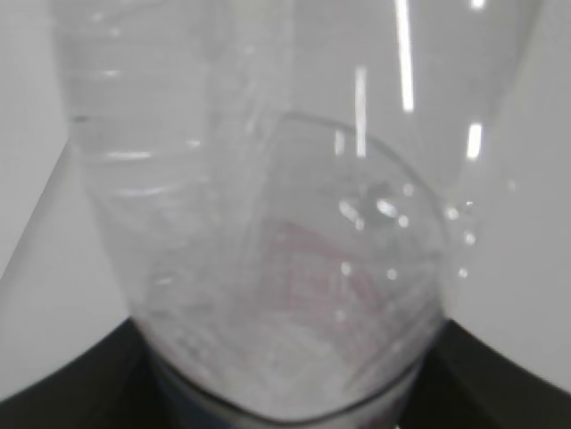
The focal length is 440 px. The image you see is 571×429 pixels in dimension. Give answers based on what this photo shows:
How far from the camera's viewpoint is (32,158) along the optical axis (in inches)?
16.32

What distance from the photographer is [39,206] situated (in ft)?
1.399

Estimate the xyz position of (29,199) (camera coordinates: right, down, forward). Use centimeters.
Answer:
(-24.4, 0.1, 41.8)

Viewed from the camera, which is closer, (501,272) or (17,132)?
(501,272)

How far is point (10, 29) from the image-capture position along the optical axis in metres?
0.396

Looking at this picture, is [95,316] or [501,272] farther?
[95,316]

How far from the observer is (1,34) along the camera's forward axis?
400 mm

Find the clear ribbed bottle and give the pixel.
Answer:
(268, 222)

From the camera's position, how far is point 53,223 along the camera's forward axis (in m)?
0.425

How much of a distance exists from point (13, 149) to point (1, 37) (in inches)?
4.02

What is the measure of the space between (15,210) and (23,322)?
0.106m

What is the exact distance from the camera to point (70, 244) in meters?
0.425

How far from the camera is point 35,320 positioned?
1.366 ft

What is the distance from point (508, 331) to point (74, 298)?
36.9 cm

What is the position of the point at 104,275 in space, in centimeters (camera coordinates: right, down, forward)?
(-17.5, 7.4, 42.3)

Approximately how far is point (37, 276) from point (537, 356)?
0.419 metres

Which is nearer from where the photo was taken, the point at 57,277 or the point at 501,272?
the point at 501,272

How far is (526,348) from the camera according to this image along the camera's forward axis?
0.822 ft
